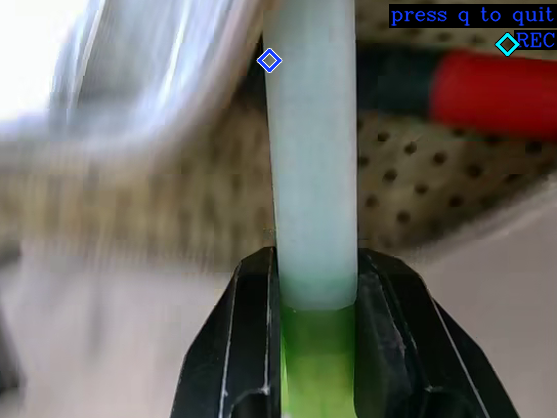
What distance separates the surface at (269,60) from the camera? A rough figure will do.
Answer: 3 in
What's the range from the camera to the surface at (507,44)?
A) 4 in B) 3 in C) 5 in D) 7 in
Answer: C
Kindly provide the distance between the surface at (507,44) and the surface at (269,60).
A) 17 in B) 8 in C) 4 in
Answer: C
